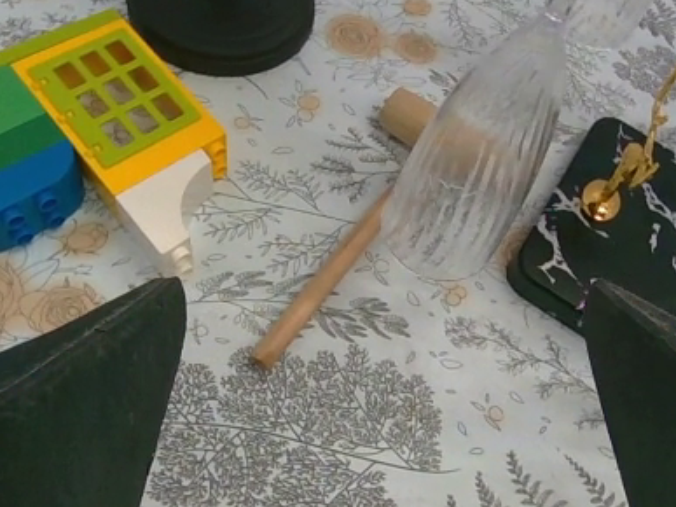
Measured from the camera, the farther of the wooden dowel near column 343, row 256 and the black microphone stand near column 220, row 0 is the black microphone stand.
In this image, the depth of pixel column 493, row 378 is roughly 0.343 m.
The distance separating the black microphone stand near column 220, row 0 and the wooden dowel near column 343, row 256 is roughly 0.182 m.
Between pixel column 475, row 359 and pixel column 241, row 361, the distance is 0.116 m.
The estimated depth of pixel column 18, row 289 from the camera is 0.333 m.
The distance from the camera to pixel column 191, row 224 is 0.361 m.
